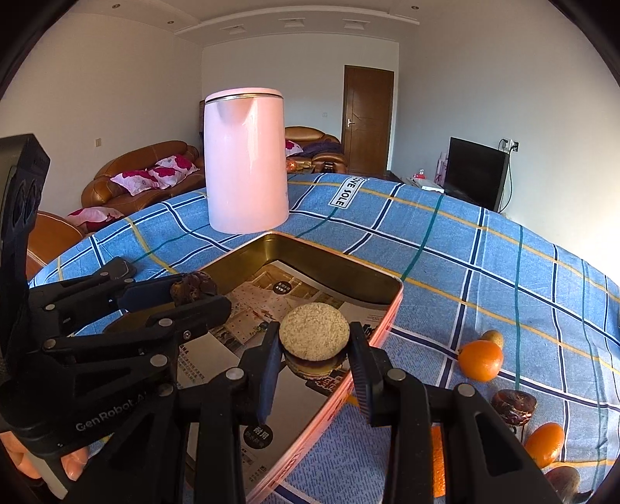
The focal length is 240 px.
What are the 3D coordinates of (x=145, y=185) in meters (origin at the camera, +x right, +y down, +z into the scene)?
(-1.547, -0.755, 1.699)

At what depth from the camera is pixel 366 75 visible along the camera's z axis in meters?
3.097

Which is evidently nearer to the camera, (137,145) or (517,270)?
(517,270)

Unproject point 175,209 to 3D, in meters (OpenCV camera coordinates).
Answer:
(-0.247, -0.104, 0.367)

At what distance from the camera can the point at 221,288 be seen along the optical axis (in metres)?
0.218

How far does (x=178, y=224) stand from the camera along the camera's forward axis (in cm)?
35.4

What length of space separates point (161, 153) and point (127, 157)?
0.606m

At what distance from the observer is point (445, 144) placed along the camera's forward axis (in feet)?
6.566

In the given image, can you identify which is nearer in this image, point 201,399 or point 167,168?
point 201,399

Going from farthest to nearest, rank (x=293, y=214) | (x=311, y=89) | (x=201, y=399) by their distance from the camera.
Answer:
(x=311, y=89), (x=293, y=214), (x=201, y=399)

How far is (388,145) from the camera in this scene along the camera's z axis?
3.846 meters

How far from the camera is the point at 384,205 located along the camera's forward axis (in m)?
0.365

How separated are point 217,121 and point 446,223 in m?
0.363

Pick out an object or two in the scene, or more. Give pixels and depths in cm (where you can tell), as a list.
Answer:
- dark round fruit [513,405]
- small yellowish fruit [491,337]: 15.9 cm

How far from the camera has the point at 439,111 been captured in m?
1.974

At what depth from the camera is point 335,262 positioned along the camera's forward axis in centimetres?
21.7

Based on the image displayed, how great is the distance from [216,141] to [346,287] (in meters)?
0.259

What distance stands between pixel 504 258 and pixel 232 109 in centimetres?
42.8
